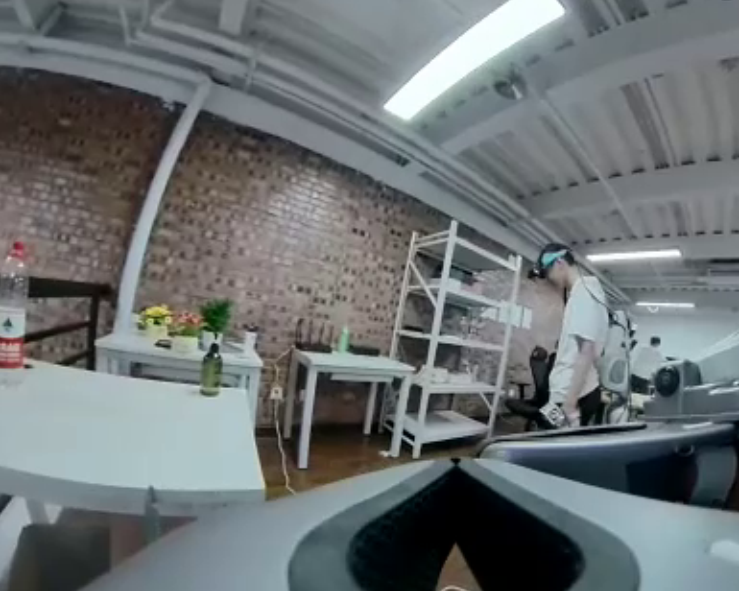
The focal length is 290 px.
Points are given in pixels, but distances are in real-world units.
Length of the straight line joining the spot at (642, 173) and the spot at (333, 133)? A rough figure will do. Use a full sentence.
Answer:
A string stretched from the spot at (642, 173) to the spot at (333, 133) would measure 2.8 metres.
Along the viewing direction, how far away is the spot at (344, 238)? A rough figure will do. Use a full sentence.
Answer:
The camera sees the spot at (344, 238) at a depth of 2.4 metres.
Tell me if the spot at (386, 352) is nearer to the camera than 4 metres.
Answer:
Yes.
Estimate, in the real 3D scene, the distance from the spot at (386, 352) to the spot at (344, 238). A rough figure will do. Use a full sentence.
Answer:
As the crow flies, the spot at (386, 352) to the spot at (344, 238) is 1.1 metres.
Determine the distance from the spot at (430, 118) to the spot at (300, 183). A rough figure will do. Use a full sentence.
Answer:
The straight-line distance between the spot at (430, 118) and the spot at (300, 183) is 1.2 metres.
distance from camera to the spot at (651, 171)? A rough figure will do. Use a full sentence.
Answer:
In this image, the depth of the spot at (651, 171) is roughly 1.7 metres.
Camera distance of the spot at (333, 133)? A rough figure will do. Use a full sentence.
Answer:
The distance between the lens and the spot at (333, 133) is 2.4 metres.
